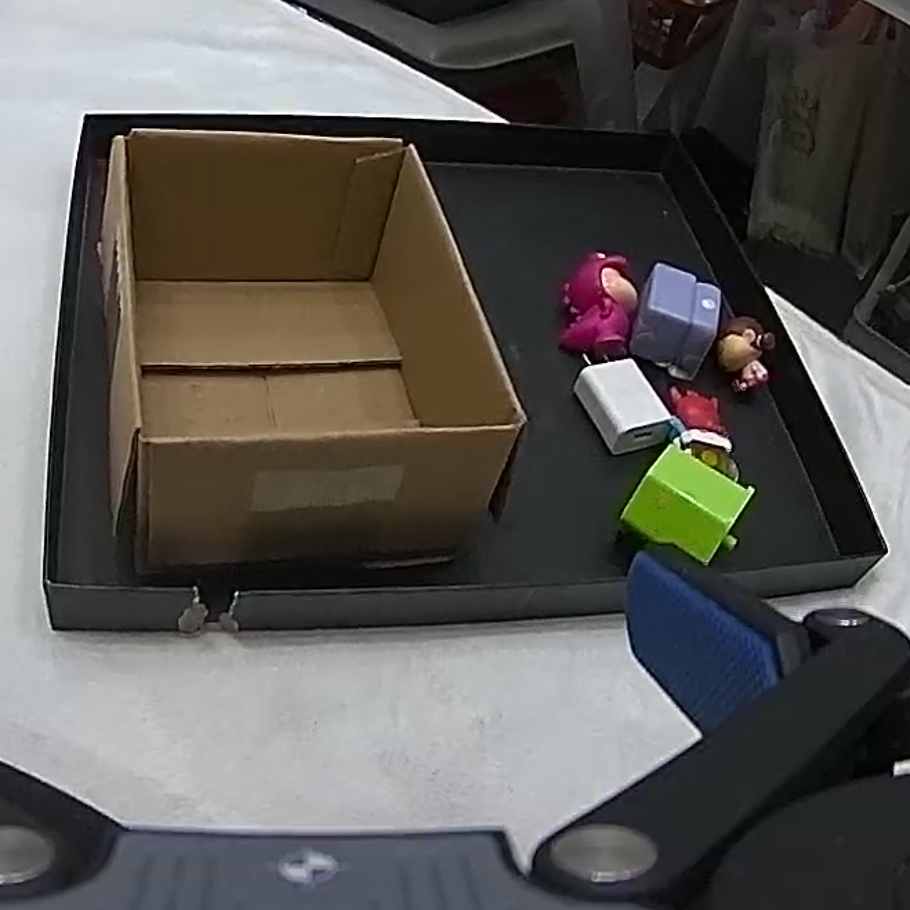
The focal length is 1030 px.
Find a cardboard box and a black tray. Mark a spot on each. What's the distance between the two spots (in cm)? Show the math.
Cardboard box: pixel (311, 394), depth ≈ 51.9 cm
Black tray: pixel (525, 195), depth ≈ 67.6 cm
Offset across the image ≈ 18.8 cm
Depth offset = 67.6 - 51.9 = 15.7 cm
Straight-line distance = sqrt(offset across the image^2 + depth offset^2) = sqrt(18.8^2 + 15.7^2) = 24.5 cm
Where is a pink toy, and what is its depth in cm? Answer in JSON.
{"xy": [602, 301], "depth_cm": 57.1}
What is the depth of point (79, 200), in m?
0.597
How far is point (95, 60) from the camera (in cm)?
76.8
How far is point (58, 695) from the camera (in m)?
0.390
